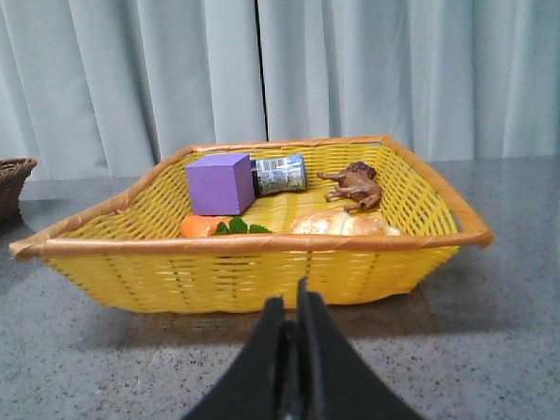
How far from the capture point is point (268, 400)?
71 mm

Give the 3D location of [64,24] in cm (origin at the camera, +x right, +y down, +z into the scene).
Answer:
(-34.2, -29.4, 74.1)

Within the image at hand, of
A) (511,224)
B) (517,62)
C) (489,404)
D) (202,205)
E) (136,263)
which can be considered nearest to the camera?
(489,404)

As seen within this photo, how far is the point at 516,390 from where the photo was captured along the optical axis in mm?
251

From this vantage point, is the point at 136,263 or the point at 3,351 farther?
the point at 3,351

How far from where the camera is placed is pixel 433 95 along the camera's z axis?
0.72 m

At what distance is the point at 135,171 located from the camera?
31.97 inches

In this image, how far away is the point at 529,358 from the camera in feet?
0.90

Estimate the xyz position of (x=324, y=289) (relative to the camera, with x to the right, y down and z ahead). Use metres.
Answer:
(0.029, 0.052, 0.301)

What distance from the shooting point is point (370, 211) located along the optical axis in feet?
1.68

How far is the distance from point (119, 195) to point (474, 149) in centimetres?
56.7

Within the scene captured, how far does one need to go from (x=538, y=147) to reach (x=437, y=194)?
1.569 feet

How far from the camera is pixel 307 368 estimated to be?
0.09 metres

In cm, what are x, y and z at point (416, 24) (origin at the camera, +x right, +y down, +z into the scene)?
(20.8, -28.1, 70.2)

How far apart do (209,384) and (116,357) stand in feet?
0.24

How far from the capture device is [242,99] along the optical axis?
2.458 feet

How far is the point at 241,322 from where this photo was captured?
13.13 inches

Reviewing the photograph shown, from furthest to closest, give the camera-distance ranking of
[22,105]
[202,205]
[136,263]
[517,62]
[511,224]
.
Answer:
1. [22,105]
2. [517,62]
3. [202,205]
4. [511,224]
5. [136,263]

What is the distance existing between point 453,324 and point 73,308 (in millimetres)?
288

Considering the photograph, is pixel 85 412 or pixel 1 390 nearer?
pixel 85 412

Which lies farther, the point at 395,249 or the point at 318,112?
the point at 318,112

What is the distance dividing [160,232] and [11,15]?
523 millimetres

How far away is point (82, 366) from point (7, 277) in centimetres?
19.8
